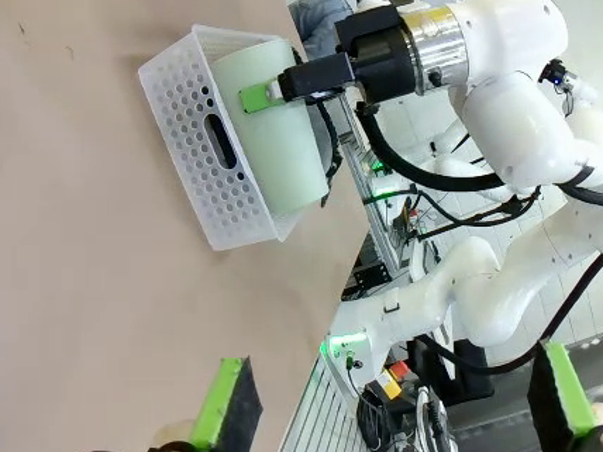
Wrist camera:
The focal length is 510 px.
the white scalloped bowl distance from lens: Not in view.
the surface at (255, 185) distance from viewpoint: 452 mm.
